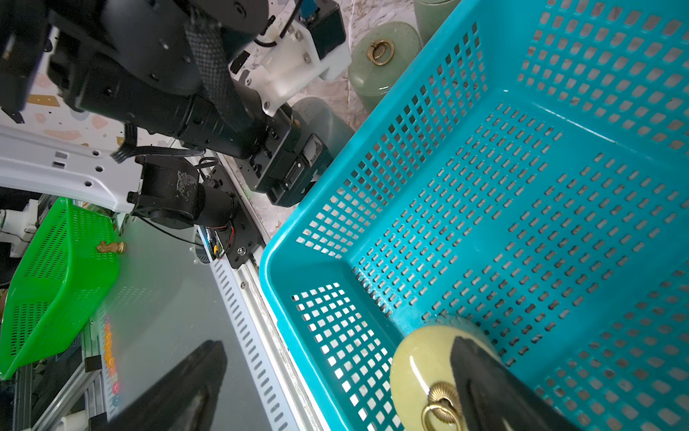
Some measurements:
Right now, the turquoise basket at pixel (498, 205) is 23.0 centimeters from the gripper tips.
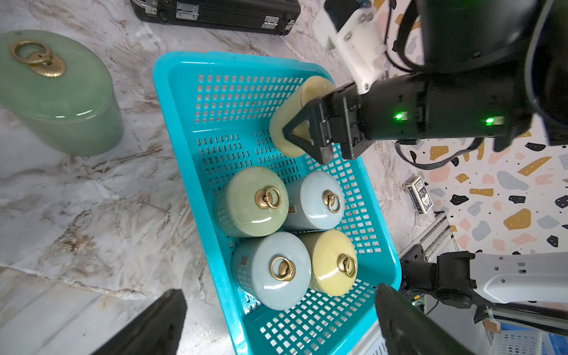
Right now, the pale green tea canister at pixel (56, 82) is 23.5 centimeters from the gripper tips.
